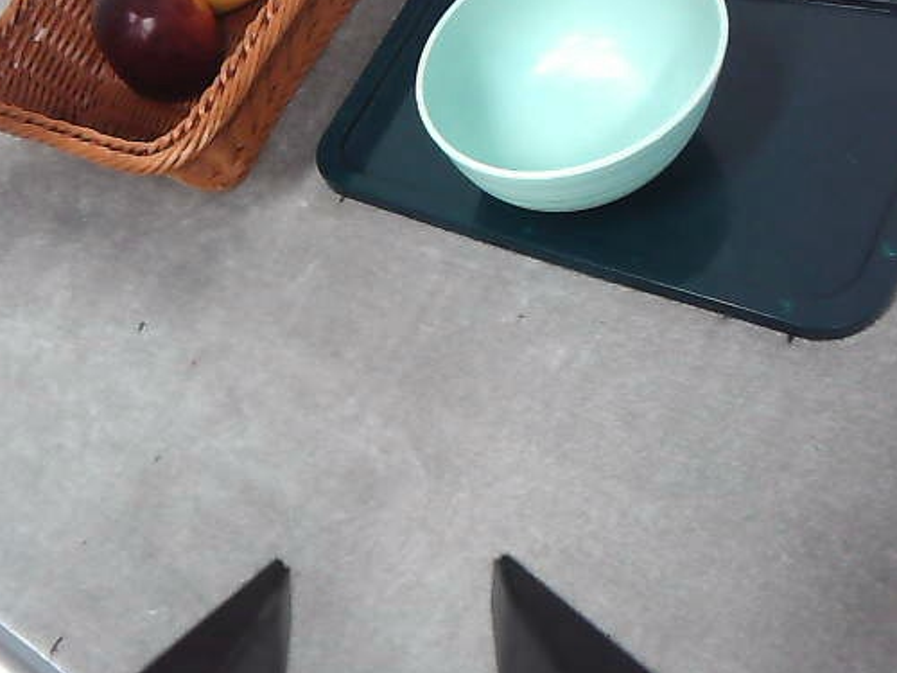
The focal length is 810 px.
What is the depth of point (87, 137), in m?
0.389
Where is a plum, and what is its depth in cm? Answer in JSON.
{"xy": [160, 29], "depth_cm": 41.5}
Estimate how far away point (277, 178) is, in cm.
42.5
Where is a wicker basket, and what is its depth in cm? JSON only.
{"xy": [70, 94], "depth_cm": 48.6}
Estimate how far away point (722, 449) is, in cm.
29.6
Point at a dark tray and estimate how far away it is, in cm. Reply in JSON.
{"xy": [822, 232], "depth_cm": 31.1}
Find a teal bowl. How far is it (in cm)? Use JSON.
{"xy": [574, 74], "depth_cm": 37.0}
